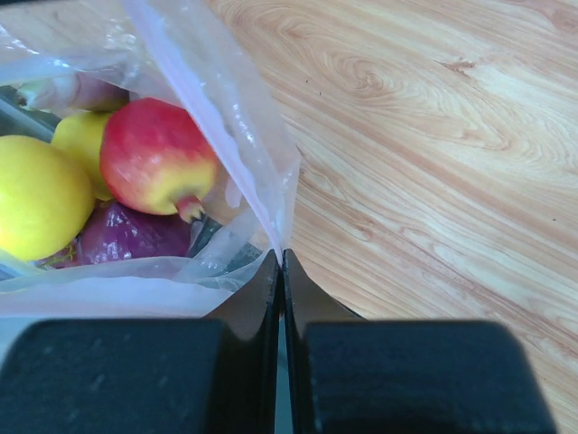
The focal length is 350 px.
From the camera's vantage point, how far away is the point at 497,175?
0.254 metres

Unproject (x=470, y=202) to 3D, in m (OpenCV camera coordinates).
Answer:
(0.138, -0.010, 0.258)

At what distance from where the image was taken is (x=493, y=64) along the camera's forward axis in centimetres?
25.8

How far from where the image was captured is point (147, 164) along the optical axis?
21.2 centimetres

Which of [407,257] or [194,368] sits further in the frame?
[407,257]

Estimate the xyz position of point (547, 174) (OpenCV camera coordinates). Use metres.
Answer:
(0.187, -0.030, 0.246)

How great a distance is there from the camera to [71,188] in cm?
22.8

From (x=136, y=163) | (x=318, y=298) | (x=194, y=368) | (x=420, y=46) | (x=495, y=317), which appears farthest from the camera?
(x=420, y=46)

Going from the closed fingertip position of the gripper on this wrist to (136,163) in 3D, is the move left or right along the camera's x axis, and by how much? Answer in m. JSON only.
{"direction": "left", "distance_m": 0.089}

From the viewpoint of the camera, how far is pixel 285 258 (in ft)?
0.430

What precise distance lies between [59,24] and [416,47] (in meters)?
0.342

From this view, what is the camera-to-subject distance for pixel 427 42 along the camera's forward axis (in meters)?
0.270

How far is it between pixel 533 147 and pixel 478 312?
0.411 ft

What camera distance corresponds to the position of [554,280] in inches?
9.53

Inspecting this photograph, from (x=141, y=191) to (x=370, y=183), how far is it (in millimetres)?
168

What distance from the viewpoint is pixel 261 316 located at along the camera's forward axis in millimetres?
82

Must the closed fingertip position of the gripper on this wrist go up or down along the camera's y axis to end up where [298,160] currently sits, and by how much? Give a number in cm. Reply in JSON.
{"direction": "up", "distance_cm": 6.5}

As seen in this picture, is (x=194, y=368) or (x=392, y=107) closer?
(x=194, y=368)

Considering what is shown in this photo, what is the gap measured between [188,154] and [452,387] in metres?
0.210

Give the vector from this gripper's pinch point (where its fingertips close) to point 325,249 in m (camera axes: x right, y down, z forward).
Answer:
(0.034, 0.007, 0.133)

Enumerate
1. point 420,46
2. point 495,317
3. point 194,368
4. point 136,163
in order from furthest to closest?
point 420,46, point 495,317, point 136,163, point 194,368

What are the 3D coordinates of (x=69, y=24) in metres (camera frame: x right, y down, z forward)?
(-0.215, -0.189, 0.343)

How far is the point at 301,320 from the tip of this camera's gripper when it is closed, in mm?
71

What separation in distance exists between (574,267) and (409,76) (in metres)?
0.181

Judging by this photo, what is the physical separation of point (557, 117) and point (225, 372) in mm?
301

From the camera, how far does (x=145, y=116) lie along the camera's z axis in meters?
0.214
